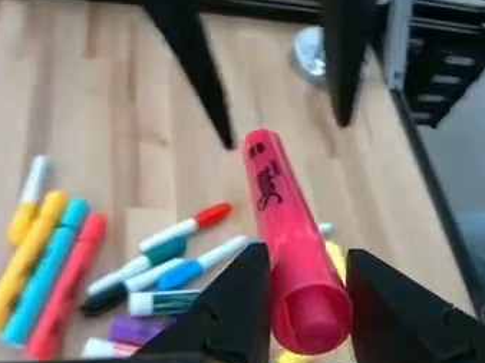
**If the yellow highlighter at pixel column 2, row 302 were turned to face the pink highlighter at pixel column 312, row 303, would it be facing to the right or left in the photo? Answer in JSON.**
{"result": "right"}

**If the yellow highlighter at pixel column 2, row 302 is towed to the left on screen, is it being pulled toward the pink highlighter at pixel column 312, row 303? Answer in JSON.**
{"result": "no"}

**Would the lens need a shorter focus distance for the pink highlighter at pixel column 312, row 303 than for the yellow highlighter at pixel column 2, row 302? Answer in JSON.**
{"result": "yes"}

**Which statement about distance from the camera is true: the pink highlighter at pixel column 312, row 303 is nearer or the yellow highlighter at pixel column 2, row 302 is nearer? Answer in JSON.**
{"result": "the pink highlighter is nearer"}

